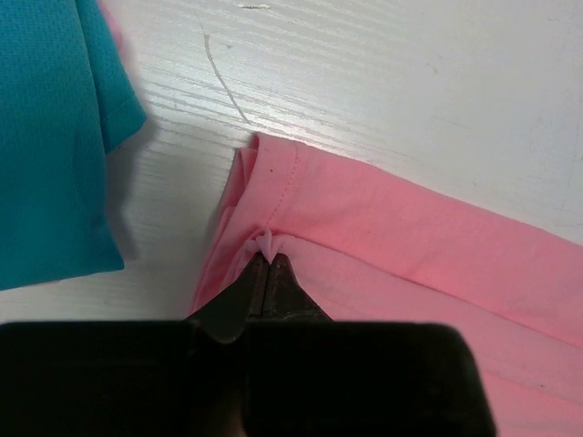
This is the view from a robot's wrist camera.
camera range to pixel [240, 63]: 6.1in.
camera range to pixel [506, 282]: 8.0in.
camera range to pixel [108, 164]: 5.9in.
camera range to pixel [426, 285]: 7.6in.
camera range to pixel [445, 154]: 7.3in.
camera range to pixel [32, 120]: 3.7in.
